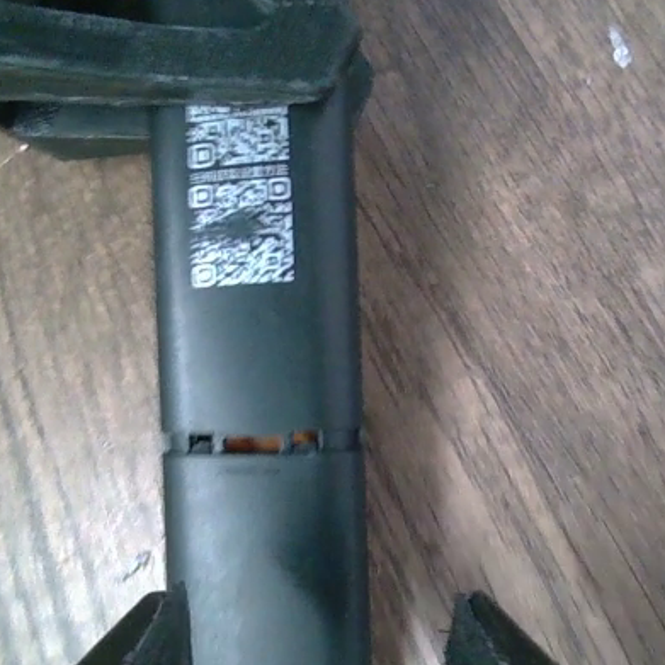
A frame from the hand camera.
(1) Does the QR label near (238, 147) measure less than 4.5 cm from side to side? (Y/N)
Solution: Y
